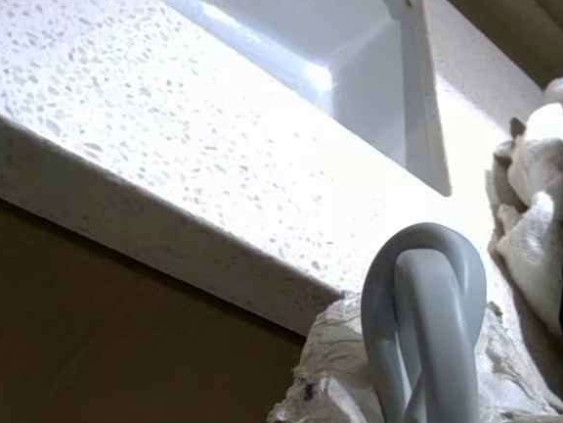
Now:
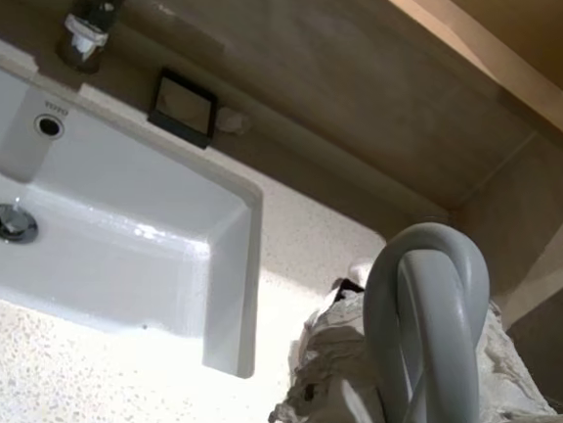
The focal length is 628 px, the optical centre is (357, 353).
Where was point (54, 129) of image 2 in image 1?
out of view
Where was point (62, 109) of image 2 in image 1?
out of view
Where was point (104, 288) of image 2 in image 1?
hidden
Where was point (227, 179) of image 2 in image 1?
out of view
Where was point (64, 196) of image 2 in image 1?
out of view
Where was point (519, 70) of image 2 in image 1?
out of view
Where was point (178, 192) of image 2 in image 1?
out of view
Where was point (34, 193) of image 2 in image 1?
out of view
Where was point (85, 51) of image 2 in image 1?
out of view
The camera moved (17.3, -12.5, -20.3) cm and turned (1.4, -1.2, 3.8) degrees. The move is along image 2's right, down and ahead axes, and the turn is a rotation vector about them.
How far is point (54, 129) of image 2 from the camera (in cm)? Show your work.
In image 1: out of view, so can't triangulate
Depth ~ 73.8 cm
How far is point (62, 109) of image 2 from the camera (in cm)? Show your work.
In image 1: out of view, so can't triangulate
Depth ~ 72.0 cm
